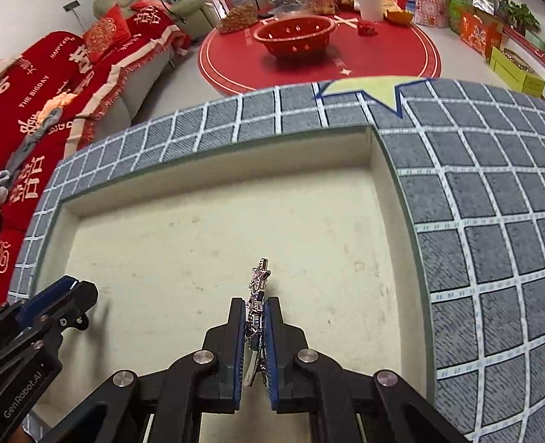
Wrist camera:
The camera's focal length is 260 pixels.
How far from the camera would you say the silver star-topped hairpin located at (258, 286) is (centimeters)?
13.0 cm
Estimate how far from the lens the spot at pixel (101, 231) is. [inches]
8.0 in
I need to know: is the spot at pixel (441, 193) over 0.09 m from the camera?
Yes
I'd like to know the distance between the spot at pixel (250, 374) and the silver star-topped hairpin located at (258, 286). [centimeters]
4.6 cm
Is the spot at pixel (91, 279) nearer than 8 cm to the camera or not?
No
